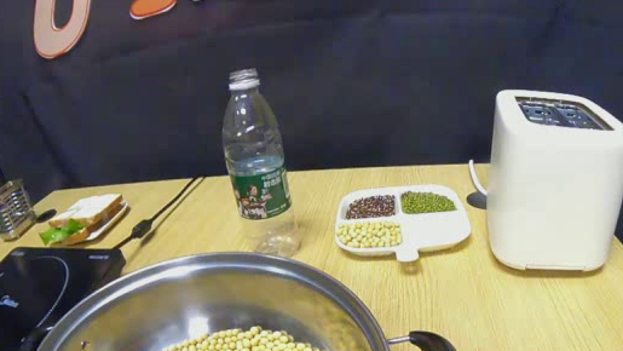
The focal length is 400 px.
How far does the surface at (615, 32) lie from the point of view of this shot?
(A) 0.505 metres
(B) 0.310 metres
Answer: (A)
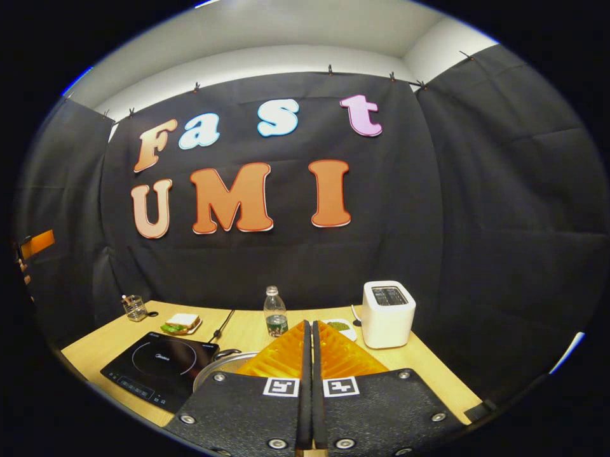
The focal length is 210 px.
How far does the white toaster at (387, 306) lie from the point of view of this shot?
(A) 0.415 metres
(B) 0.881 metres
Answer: (A)
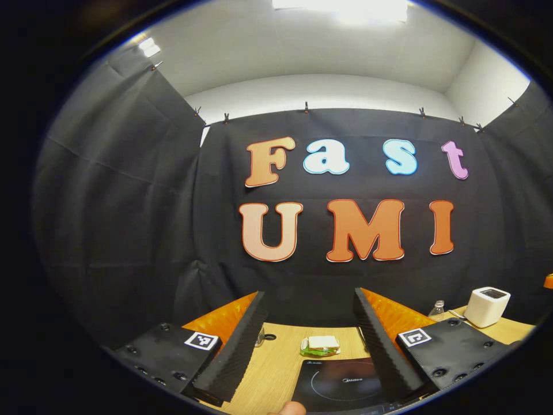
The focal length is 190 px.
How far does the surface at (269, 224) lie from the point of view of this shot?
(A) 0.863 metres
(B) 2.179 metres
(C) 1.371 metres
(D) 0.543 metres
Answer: (A)
